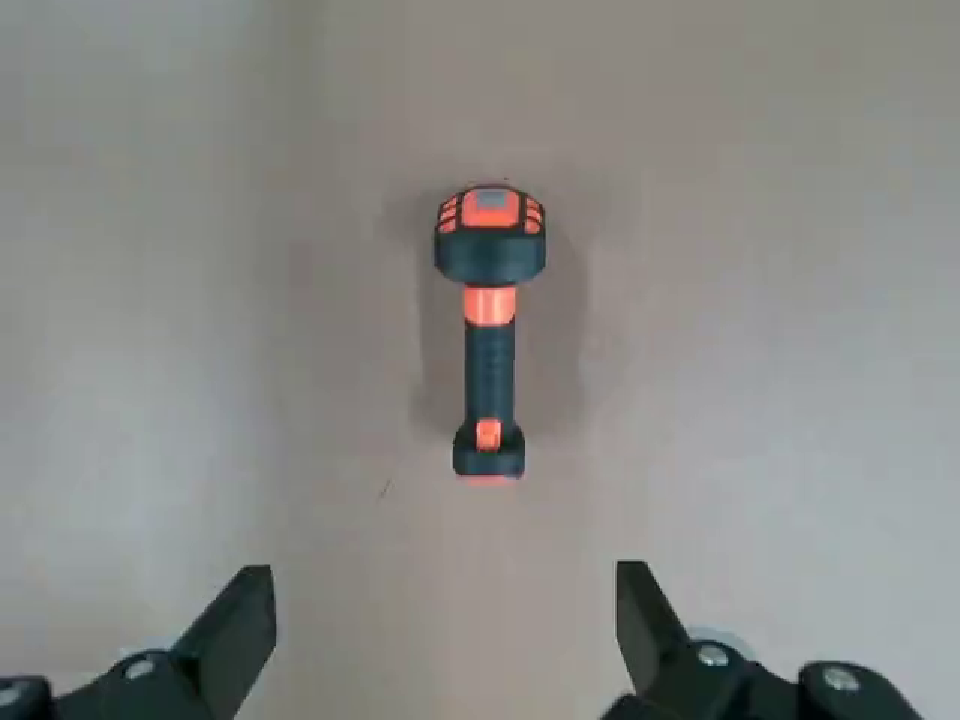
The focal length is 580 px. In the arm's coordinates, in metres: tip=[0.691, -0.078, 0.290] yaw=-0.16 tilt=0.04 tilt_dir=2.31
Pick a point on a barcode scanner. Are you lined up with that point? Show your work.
Barcode scanner: at (488, 348)
Where the gripper would land: (479, 420)
Error right in the picture ≈ 0.006 m
Error up in the picture ≈ 0.045 m
Picture right, in the arm's axes = (cos(yaw), sin(yaw)) = (cos(-0.16), sin(-0.16)) = (0.987, -0.159)
Picture up, in the arm's axes = (-sin(yaw), cos(yaw)) = (0.159, 0.987)
Move = error right * picture right + error up * picture up = 0.006 * (0.987, -0.159) + 0.045 * (0.159, 0.987) = (0.013, 0.043) m
Target = tip + move = (0.691, -0.078) + (0.013, 0.043) = (0.704, -0.035) m
Length of the move = sqrt(0.013^2 + 0.043^2) = 0.045 m
Lined up (within 0.02 m)? 0.045 >= 0.02, so no
